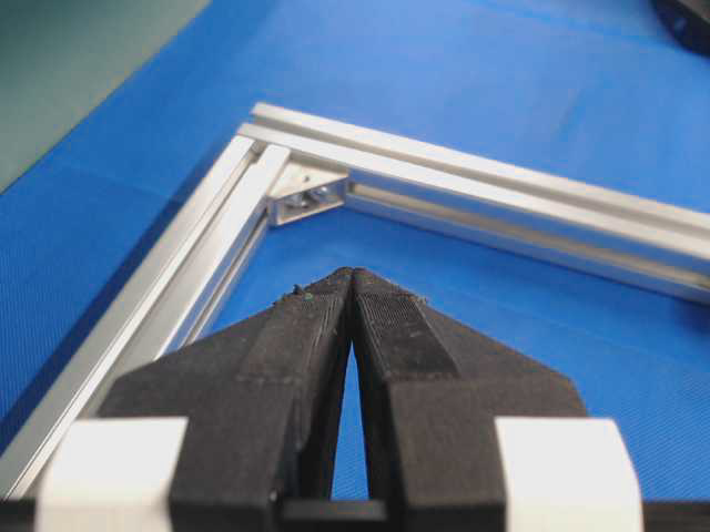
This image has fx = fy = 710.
> Depth-wise, which is further back, the surface at (627, 37) or the surface at (605, 470)?
The surface at (627, 37).
> Which of the surface at (643, 27) and the surface at (247, 140) is the camera farther from?
The surface at (643, 27).
> What depth does the camera see the surface at (381, 288) at?
13.2 centimeters.
